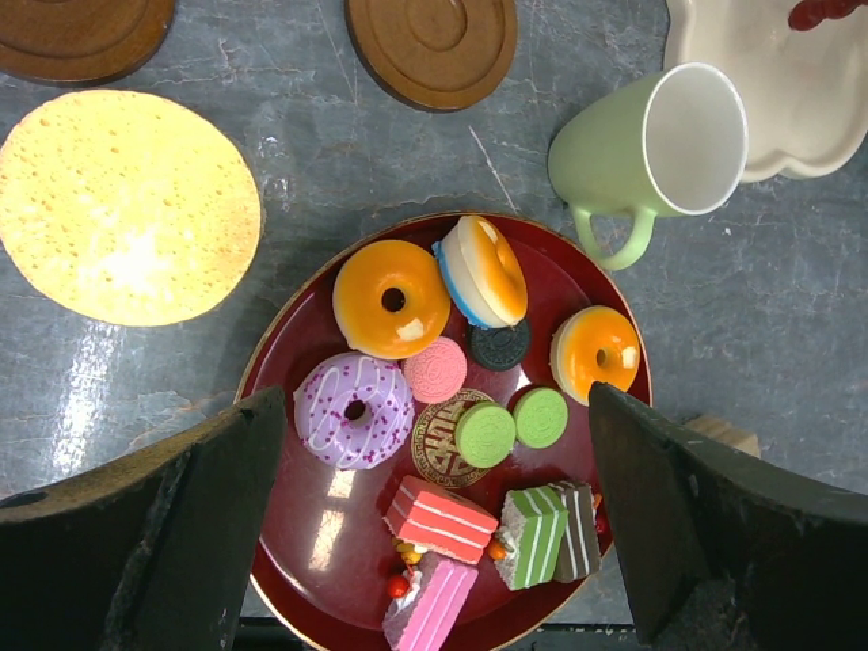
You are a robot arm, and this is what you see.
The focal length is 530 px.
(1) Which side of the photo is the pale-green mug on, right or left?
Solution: right
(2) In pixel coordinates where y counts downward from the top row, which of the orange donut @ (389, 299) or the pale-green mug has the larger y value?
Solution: the orange donut
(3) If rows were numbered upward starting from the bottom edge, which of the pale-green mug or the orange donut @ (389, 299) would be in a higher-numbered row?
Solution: the pale-green mug
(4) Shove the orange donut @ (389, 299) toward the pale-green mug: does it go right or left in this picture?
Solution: right
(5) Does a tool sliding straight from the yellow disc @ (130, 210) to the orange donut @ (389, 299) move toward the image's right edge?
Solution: yes
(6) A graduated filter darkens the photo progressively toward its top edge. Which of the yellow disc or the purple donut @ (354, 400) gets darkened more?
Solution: the yellow disc
